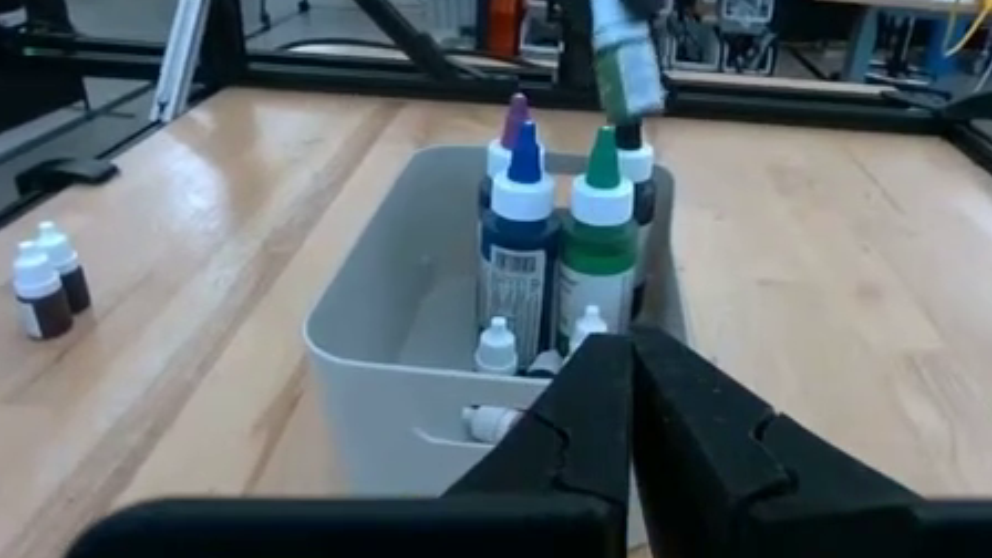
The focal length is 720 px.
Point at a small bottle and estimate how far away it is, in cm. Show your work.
Pixel: (45, 311)
Edge pixels: (22, 245), (53, 337)
Apparent size = sqrt((53 - 22)**2 + (337 - 245)**2) = 97 px
Real size ~ 4.7 cm
Distance from the camera = focal length * real size / apparent size = 720 * 4.7 / 97 = 34.9 cm
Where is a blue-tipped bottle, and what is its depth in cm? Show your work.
Pixel: (521, 242)
Edge pixels: (480, 245), (558, 247)
Apparent size = sqrt((558 - 480)**2 + (247 - 245)**2) = 78 px
Real size ~ 3.4 cm
Distance from the camera = focal length * real size / apparent size = 720 * 3.4 / 78 = 31.4 cm
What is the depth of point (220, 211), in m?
0.48
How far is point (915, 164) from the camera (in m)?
0.64
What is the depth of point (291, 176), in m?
0.54
